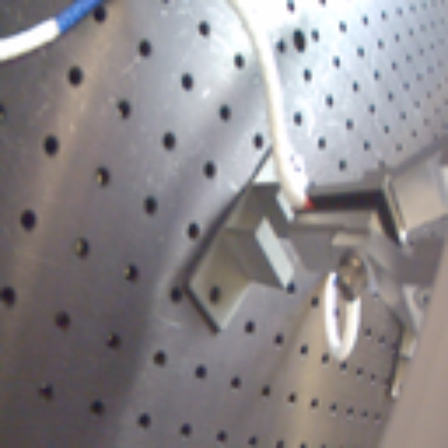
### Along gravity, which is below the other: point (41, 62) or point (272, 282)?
Point (41, 62)

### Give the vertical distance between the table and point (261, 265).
0.8 inches

